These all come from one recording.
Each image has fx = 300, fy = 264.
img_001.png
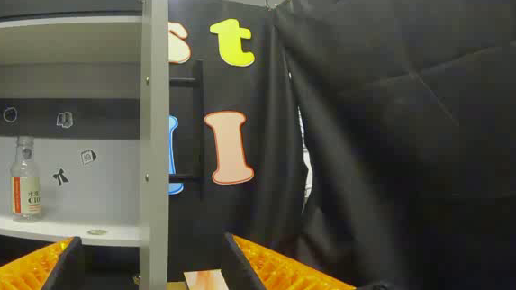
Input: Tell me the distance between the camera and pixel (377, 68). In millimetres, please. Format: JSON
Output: {"value_mm": 832}
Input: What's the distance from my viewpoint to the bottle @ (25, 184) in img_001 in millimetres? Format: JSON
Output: {"value_mm": 377}
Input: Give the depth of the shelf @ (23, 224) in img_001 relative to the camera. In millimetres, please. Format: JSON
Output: {"value_mm": 374}
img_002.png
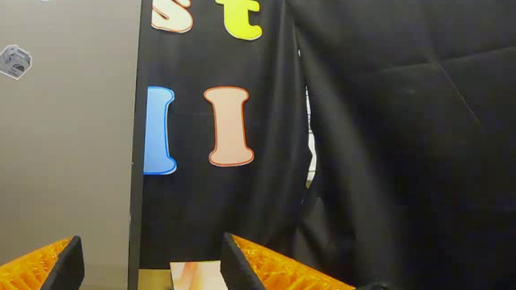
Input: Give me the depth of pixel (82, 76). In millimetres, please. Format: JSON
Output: {"value_mm": 281}
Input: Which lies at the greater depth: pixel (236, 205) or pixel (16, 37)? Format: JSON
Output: {"value": "pixel (236, 205)"}
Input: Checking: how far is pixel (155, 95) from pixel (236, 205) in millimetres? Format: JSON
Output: {"value_mm": 494}
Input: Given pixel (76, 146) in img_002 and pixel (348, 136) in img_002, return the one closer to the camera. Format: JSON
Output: {"value": "pixel (76, 146) in img_002"}
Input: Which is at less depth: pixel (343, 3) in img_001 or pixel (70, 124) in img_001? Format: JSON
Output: {"value": "pixel (70, 124) in img_001"}
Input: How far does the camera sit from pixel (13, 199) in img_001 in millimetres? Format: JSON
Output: {"value_mm": 369}
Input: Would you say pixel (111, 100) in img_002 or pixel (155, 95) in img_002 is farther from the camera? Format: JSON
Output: {"value": "pixel (155, 95) in img_002"}
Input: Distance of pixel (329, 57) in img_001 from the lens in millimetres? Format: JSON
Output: {"value_mm": 1003}
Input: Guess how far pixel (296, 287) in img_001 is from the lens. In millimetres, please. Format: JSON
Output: {"value_mm": 103}
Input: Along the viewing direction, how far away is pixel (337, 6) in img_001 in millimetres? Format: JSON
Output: {"value_mm": 947}
